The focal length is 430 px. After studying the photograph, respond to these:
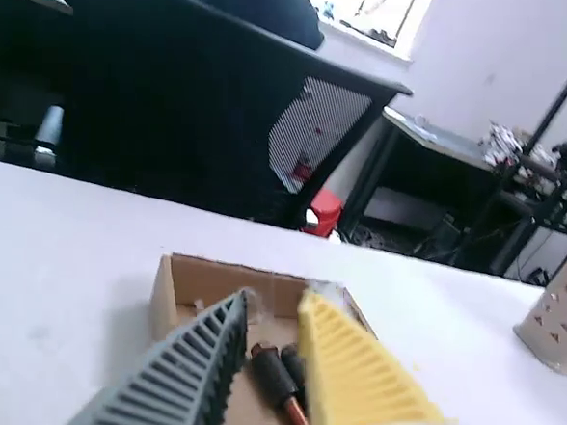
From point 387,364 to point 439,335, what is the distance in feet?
1.272

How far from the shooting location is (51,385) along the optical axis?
0.846 feet

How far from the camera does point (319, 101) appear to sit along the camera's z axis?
2.362 ft

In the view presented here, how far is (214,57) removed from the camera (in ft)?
2.102

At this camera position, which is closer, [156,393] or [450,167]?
[156,393]

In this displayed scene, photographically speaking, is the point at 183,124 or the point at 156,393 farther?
the point at 183,124

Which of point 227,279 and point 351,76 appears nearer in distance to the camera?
point 227,279

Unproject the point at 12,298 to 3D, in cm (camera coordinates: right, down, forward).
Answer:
(-19.5, 6.2, 30.9)

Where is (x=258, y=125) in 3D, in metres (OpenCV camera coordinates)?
(-0.041, -0.145, 0.727)

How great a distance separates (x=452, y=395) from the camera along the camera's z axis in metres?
0.371

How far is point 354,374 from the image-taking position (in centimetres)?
9.5

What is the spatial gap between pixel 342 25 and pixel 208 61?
1694mm

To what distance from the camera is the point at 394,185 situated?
8.000ft

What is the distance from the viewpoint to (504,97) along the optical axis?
2373 millimetres

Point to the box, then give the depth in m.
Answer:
[173, 275], 0.338 m

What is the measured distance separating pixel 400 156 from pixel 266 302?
6.966 ft

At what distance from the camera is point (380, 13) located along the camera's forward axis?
2.140 metres

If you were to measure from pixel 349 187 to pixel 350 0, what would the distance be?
0.937 metres
